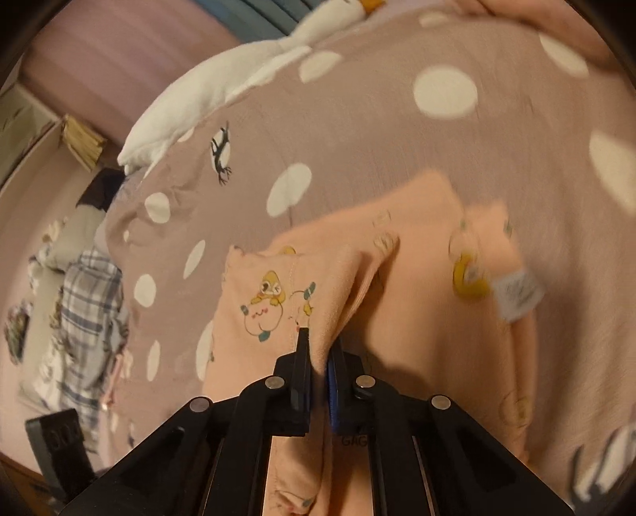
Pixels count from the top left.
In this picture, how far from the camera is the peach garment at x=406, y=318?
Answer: Approximately 0.109 m.
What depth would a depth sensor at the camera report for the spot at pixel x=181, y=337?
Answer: Approximately 0.278 m.
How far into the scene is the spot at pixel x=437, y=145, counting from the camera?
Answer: The camera is 0.160 m from the spot at pixel x=437, y=145.
